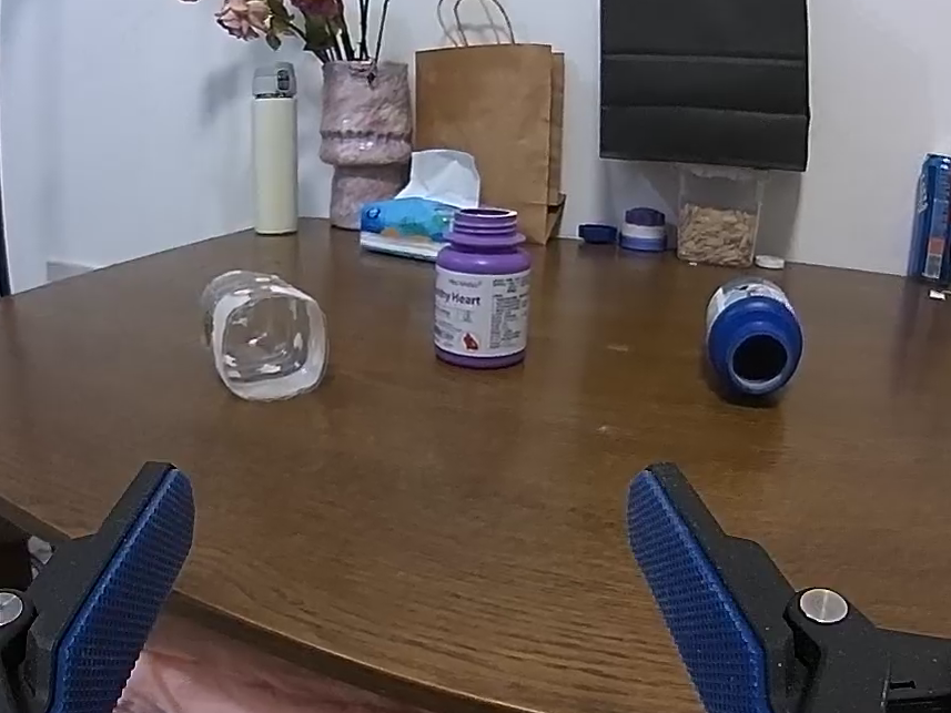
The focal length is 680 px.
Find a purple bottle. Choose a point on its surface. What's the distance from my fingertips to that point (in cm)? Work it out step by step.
Where the fingertips would meet: at (417, 471), depth: about 12.9 cm
Purple bottle: at (479, 274), depth: about 43.3 cm
Ahead = object depth - fingertip depth = 43.3 - 12.9 = 30.4 cm
Right of the fingertips: about 4.2 cm
Down from the fingertips: about -4.3 cm
Total distance = sqrt(ahead^2 + right^2 + down^2) = sqrt(30.4^2 + 4.2^2 + (-4.3)^2) = 31.0 cm
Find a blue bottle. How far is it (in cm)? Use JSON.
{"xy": [751, 328], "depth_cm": 36.9}
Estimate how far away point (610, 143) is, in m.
0.789
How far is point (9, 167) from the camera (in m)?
1.489
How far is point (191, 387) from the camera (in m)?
0.412
